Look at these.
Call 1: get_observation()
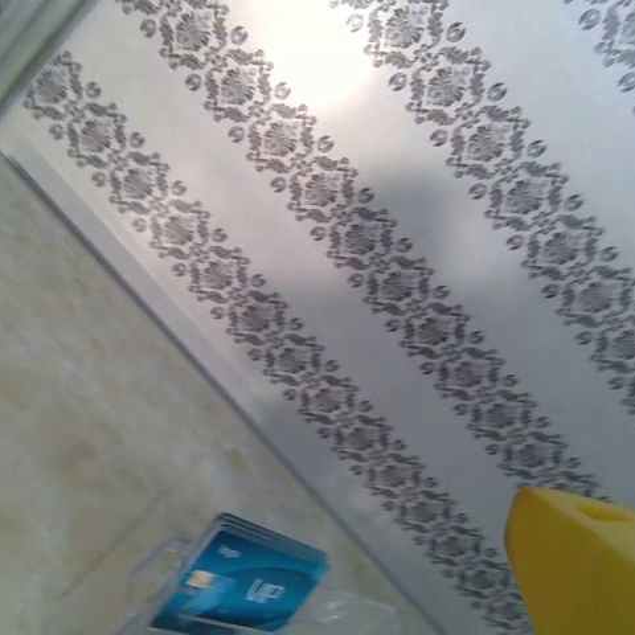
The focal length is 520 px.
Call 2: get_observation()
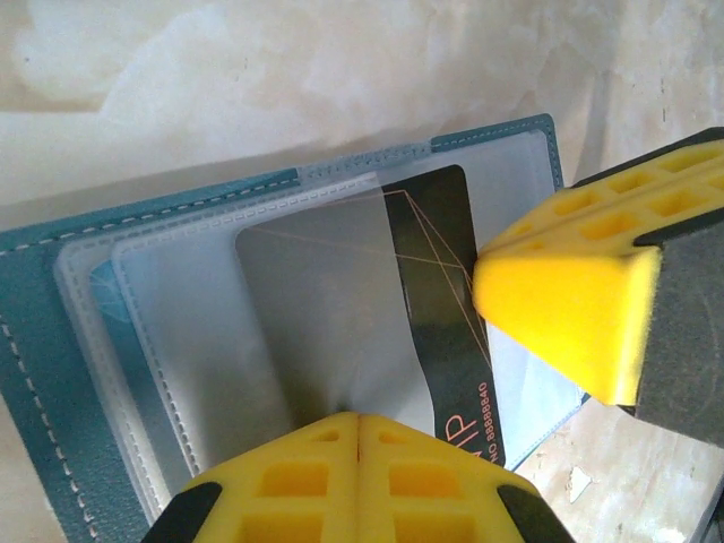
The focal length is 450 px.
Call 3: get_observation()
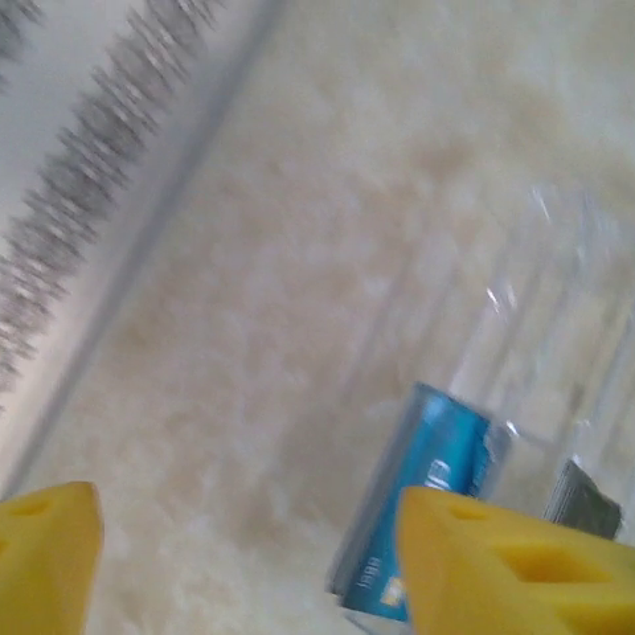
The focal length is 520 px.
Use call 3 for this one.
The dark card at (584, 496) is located 18.0 centimeters from the end effector's fingertips.
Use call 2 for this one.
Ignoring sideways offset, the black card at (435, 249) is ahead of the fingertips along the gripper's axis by 3.4 centimeters.
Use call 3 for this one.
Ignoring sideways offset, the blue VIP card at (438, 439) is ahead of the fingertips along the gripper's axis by 9.4 centimeters.
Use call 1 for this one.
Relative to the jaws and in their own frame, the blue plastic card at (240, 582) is 0.3 centimeters left, 14.9 centimeters down and 9.9 centimeters forward.
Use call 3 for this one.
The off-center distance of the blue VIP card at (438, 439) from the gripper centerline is 7.5 centimeters right.
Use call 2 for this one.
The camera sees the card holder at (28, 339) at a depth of 6.8 centimeters.
